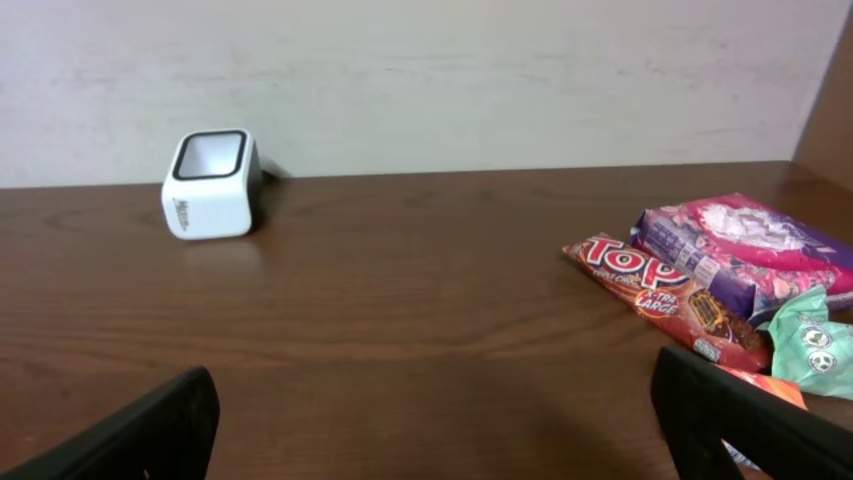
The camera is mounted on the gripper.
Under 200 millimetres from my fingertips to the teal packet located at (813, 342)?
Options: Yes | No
No
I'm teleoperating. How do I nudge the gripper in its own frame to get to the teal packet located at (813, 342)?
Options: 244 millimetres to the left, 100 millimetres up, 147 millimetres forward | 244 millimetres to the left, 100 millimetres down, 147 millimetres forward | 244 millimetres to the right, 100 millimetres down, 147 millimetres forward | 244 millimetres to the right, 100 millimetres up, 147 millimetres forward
244 millimetres to the right, 100 millimetres down, 147 millimetres forward
